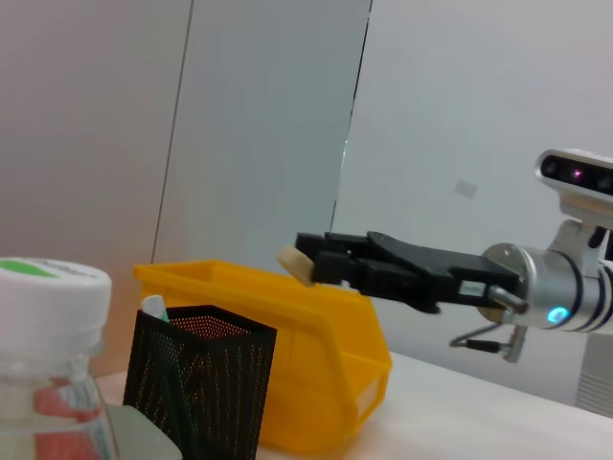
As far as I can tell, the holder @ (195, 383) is 37.1 cm from the camera.
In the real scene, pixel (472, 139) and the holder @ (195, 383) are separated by 65.8 cm, point to point.
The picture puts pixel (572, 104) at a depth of 84.1 cm.
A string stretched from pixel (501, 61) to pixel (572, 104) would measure 11.9 cm.
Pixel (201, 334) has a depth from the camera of 45.2 cm.
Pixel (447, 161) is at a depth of 90.4 cm.
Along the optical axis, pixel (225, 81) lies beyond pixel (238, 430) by 25.0 cm.
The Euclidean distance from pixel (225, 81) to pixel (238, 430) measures 39.8 cm.
